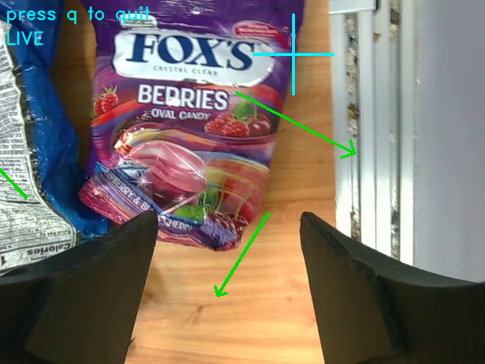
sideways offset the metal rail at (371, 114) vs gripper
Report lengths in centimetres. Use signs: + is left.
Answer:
-9.4
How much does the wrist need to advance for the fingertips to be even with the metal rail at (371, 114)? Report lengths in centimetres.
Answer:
7.9
